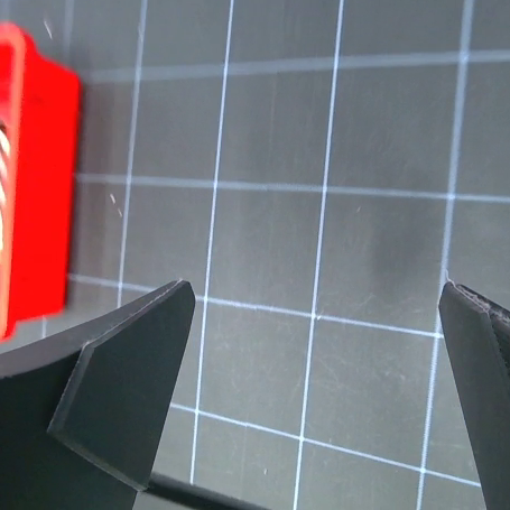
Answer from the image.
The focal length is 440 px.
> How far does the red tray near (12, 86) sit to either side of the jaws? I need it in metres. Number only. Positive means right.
-0.280
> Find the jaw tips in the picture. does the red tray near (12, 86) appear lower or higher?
higher
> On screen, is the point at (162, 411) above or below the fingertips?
below
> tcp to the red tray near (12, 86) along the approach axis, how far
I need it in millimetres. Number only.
277
